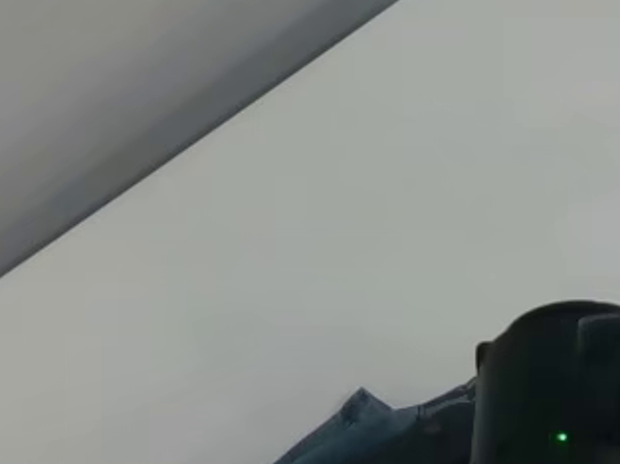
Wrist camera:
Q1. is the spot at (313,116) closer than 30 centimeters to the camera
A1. No.

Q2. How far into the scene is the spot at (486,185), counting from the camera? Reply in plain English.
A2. The depth is 69.9 centimeters.

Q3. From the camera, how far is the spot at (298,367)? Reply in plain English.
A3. The spot at (298,367) sits about 61.0 centimeters away.

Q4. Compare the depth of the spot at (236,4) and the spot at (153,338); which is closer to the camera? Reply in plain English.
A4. Looks like the spot at (153,338).

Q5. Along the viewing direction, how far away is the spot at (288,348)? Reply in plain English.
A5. Approximately 61.8 centimeters.

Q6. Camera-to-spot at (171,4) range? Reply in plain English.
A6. 69.8 centimeters or so.

